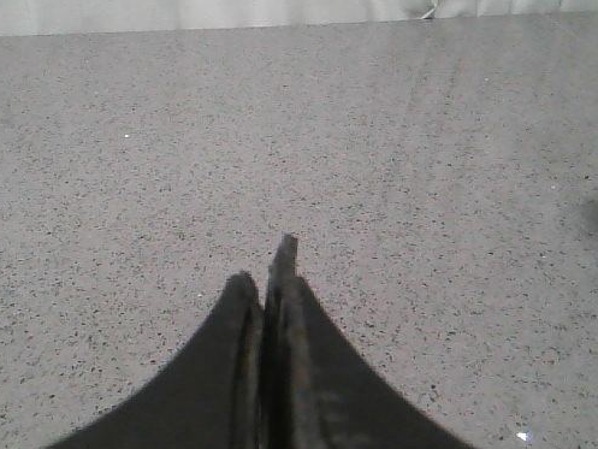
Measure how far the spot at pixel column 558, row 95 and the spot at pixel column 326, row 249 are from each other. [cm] 34.9 cm
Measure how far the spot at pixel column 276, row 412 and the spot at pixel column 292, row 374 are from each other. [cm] 1.0 cm
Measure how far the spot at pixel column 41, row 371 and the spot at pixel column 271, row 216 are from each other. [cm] 18.9 cm
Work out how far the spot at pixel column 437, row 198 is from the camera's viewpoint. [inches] 18.4 in
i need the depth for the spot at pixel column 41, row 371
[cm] 33.1 cm
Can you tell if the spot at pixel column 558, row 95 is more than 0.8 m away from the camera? no
